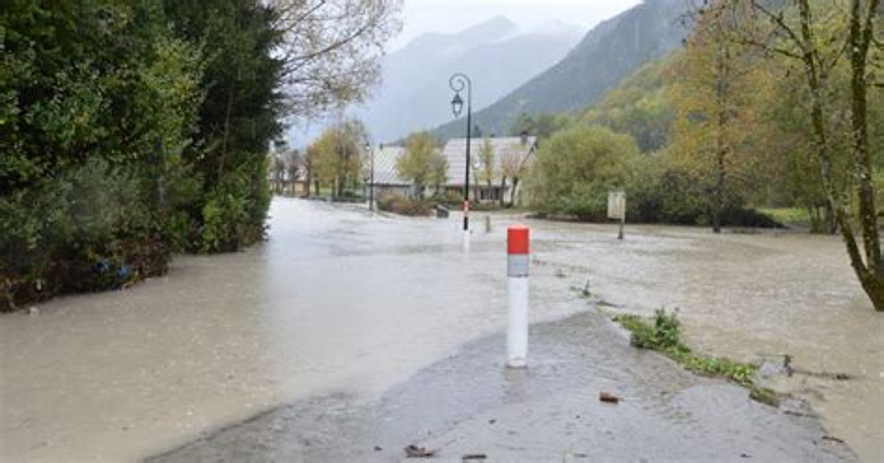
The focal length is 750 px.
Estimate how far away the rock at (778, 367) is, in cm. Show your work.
Edge pixels: (758, 369), (792, 369)
Actual size ≈ 28.0 cm
Apparent size = 792 - 758 = 34 px
Depth = focal length * actual size / apparent size = 750 * 28.0 / 34 = 617.6 cm
